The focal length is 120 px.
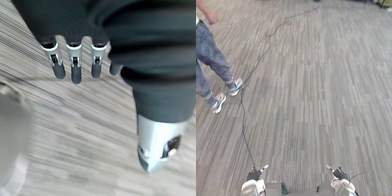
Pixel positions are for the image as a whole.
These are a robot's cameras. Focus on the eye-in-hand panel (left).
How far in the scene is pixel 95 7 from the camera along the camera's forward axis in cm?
6.1

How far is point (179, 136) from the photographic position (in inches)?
4.99

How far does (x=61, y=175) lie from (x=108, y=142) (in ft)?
0.91

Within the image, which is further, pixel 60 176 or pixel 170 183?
pixel 170 183

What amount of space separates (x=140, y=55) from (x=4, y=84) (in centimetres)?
55.3

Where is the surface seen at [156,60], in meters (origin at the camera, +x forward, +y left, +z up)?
(0.063, -0.029, 0.019)

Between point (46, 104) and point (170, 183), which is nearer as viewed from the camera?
point (46, 104)

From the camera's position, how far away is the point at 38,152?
500 mm

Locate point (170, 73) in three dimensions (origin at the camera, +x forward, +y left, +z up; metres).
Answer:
(0.064, -0.036, 0.012)

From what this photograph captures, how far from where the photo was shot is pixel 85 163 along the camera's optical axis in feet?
1.97

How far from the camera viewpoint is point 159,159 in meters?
0.14

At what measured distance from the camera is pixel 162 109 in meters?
0.10

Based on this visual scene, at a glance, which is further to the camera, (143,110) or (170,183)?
(170,183)

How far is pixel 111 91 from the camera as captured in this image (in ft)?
2.29

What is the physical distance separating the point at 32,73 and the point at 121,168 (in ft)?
2.22

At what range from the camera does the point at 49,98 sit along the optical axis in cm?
53.6

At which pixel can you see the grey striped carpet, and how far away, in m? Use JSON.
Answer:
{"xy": [90, 134], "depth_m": 0.622}
